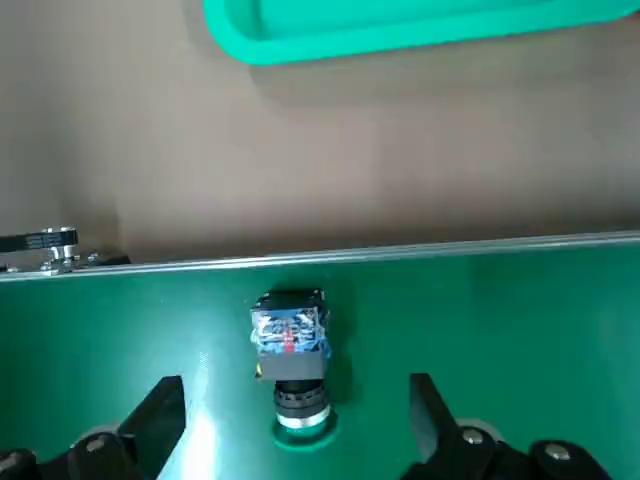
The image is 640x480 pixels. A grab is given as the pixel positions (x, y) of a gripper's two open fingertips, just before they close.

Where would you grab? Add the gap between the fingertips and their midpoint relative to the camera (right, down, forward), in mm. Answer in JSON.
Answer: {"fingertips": [[243, 365], [352, 359]], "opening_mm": 63, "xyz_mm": [-13, 68, 216]}

